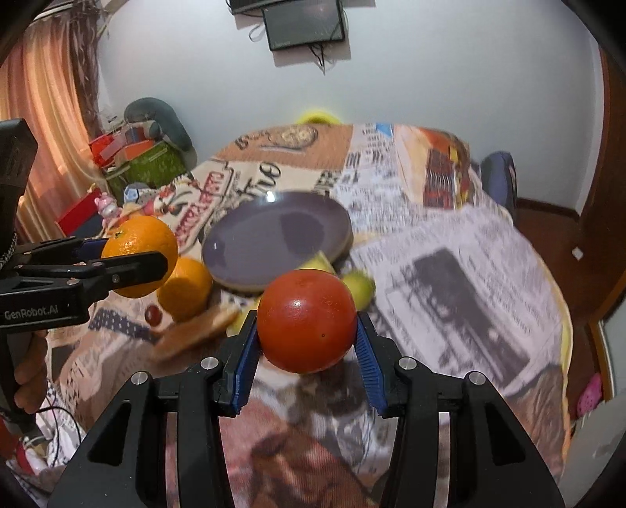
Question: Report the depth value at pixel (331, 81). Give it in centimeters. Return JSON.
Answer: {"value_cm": 103.0}

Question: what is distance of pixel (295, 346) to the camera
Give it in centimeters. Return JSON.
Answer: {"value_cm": 9.2}

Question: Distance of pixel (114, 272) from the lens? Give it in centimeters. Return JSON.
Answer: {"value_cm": 9.9}

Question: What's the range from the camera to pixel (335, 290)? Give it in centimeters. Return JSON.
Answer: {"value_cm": 10.2}

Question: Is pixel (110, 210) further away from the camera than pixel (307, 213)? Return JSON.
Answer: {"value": true}

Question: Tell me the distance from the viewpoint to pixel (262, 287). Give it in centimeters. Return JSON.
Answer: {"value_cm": 23.9}

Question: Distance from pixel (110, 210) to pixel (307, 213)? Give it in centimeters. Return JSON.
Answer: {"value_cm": 92.2}

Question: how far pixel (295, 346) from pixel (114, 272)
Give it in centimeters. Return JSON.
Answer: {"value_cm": 10.2}

